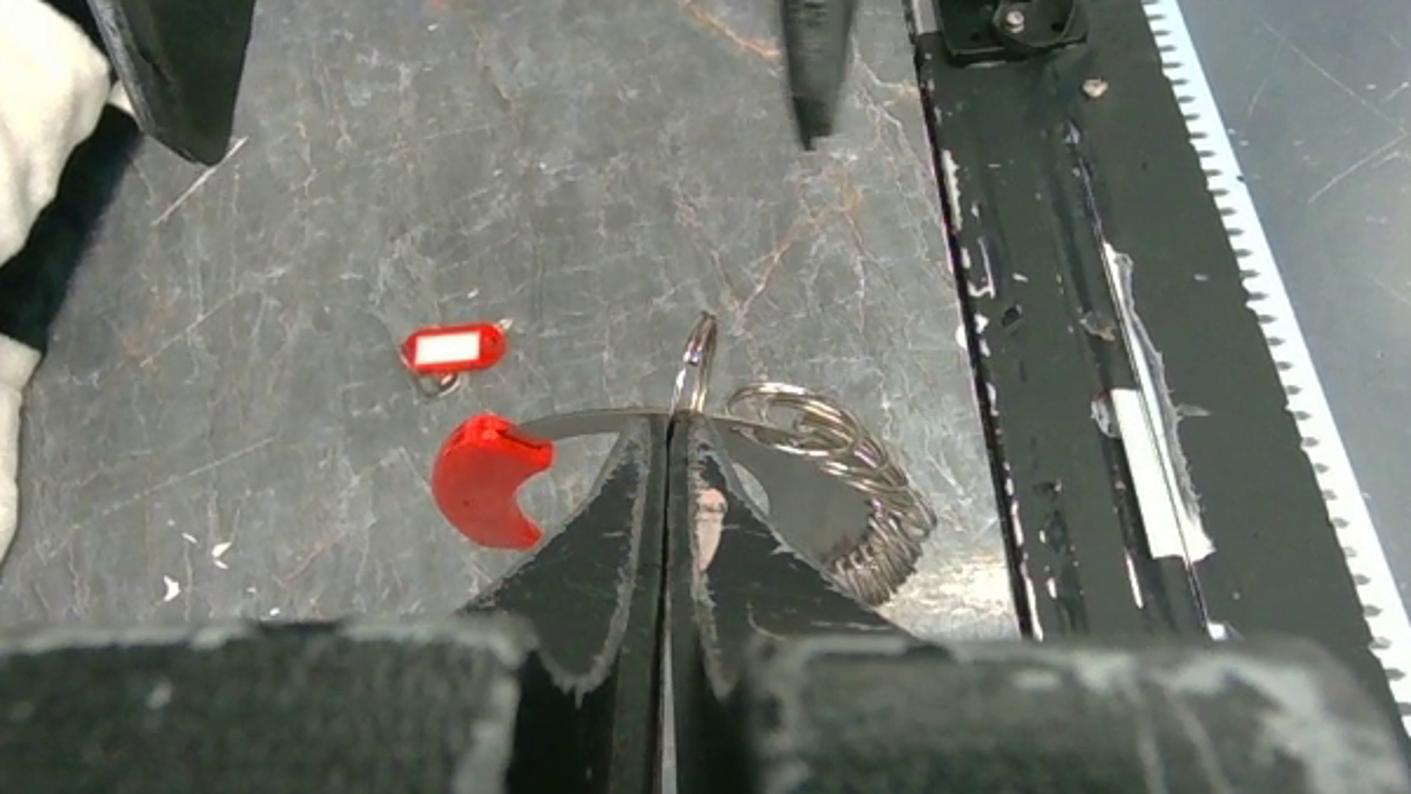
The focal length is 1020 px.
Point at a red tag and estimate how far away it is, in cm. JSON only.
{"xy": [456, 348], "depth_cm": 46.8}
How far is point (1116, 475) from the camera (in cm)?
39.4
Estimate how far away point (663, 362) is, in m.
0.45
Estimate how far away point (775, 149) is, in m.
0.50
